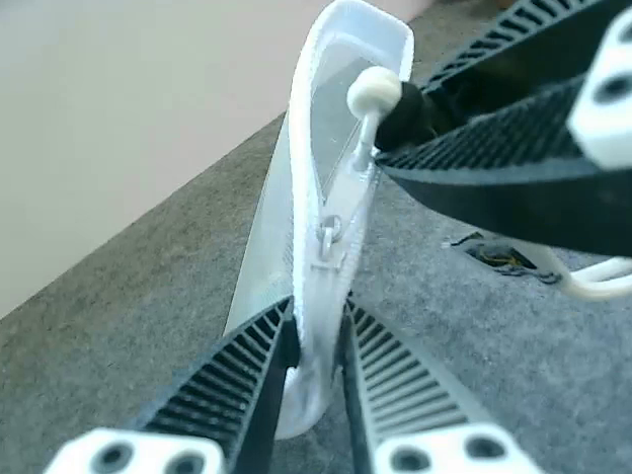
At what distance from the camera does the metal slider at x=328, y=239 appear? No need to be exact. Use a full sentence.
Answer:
The z-distance from the camera to the metal slider at x=328, y=239 is 128 millimeters.
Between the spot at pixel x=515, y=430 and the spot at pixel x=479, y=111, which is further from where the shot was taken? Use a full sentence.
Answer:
From the camera's viewpoint, the farther of the spot at pixel x=479, y=111 and the spot at pixel x=515, y=430 is the spot at pixel x=515, y=430.
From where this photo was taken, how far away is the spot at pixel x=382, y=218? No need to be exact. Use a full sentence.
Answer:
Measured from the camera, the spot at pixel x=382, y=218 is 361 millimeters away.
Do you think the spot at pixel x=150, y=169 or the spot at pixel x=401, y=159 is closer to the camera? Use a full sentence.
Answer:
Between the spot at pixel x=150, y=169 and the spot at pixel x=401, y=159, the one that comes first in depth is the spot at pixel x=401, y=159.
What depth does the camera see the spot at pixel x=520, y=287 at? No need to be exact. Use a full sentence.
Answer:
The spot at pixel x=520, y=287 has a depth from the camera of 276 millimeters.
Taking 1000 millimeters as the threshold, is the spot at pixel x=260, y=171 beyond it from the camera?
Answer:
No
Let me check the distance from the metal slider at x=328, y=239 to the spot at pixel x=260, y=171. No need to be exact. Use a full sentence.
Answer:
The 3D distance between the metal slider at x=328, y=239 and the spot at pixel x=260, y=171 comes to 357 millimeters.
